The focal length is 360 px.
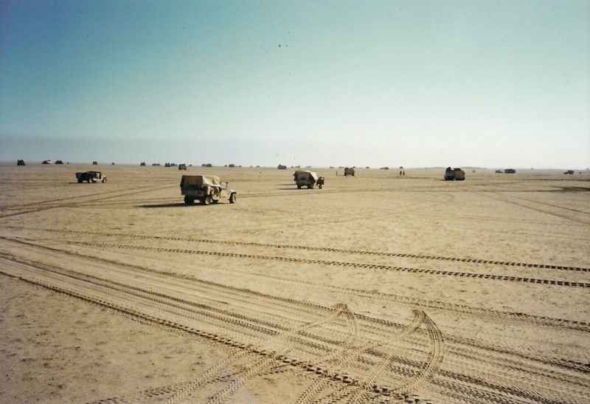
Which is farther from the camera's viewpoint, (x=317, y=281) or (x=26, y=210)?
(x=26, y=210)

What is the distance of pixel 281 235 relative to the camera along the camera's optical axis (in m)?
13.7

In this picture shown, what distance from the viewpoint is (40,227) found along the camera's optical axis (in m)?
14.5

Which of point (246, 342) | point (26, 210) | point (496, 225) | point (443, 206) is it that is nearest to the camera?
point (246, 342)

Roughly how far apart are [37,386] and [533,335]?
705 cm

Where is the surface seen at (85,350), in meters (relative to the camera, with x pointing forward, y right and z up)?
(5.19, -3.04, -2.15)

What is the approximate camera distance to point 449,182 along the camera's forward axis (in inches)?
2058

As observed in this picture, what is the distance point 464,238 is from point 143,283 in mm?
10897

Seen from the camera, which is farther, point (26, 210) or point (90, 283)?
point (26, 210)

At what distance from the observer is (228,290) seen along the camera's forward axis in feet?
25.3

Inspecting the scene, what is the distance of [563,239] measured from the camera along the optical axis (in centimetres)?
1278

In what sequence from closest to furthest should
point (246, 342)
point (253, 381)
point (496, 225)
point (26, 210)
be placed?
point (253, 381) → point (246, 342) → point (496, 225) → point (26, 210)

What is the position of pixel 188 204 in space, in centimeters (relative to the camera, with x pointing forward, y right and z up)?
(2298, -684, -14)

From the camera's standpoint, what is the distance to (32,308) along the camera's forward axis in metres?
6.65

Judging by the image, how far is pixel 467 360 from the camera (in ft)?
16.3

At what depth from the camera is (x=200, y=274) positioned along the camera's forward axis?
349 inches

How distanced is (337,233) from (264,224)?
12.1 ft

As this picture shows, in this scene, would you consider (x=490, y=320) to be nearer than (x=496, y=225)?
Yes

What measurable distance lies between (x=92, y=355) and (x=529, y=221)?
18274mm

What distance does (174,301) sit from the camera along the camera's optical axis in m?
7.05

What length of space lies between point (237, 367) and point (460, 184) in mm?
49564

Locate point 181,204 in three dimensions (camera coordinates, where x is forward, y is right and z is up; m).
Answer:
(22.78, -7.21, -0.19)

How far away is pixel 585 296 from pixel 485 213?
12804 millimetres
